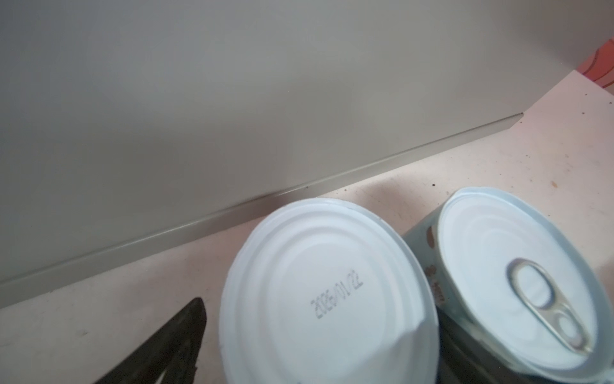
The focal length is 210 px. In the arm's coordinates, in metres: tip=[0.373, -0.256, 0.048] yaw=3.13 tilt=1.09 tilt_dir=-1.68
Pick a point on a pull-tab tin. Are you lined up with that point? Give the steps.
Pull-tab tin: at (518, 285)
Going straight down, the gripper lands at: (307, 312)
Gap right in the picture ≈ 0.083 m
Gap up in the picture ≈ 0.007 m
Picture right, in the arm's axes = (cos(yaw), sin(yaw)) = (cos(3.13), sin(3.13)) = (-1.000, 0.012)
Picture up, in the arm's axes = (-sin(yaw), cos(yaw)) = (-0.012, -1.000)
Move = gap right × picture right + gap up × picture up = 0.083 × (-1.000, 0.012) + 0.007 × (-0.012, -1.000) = (-0.083, -0.006) m
Goal = tip + move = (0.373, -0.256) + (-0.083, -0.006) = (0.290, -0.262) m
Length of the move = √((-0.083)² + (-0.006)²) = 0.083 m
Lined up (within 0.02 m)? 0.083 ≥ 0.02, so no
